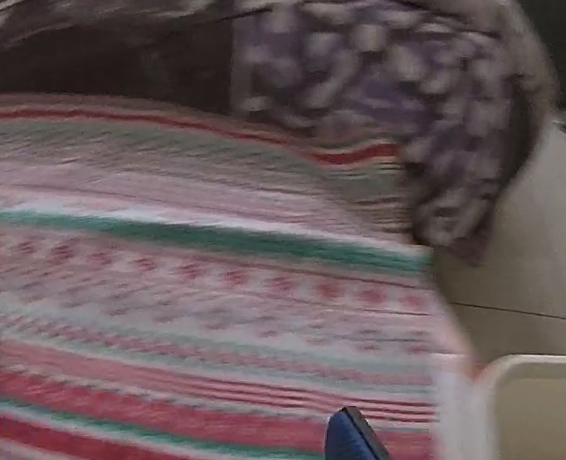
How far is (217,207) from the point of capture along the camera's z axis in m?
0.368

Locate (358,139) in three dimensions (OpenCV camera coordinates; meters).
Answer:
(0.071, -0.083, 0.465)

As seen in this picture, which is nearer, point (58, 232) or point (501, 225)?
point (58, 232)

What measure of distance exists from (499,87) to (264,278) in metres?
0.337

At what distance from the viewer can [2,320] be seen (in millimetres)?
280

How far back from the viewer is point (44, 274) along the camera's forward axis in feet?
1.001

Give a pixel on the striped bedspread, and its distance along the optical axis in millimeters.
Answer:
(163, 334), 284 millimeters

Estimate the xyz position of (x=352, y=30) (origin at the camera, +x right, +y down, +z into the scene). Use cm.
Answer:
(7.3, -18.8, 45.9)

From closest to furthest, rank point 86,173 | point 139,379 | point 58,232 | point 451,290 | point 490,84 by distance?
point 139,379, point 58,232, point 86,173, point 490,84, point 451,290

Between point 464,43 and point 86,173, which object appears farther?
point 464,43

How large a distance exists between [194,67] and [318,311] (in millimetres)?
277

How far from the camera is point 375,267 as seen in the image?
0.330 m

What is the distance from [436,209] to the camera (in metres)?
0.461

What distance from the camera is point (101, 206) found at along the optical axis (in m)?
0.354

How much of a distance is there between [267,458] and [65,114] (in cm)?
37.6

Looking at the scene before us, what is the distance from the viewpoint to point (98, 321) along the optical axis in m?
0.286

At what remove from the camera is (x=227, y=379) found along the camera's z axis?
266 mm

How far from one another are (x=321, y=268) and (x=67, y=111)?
30.1 centimetres
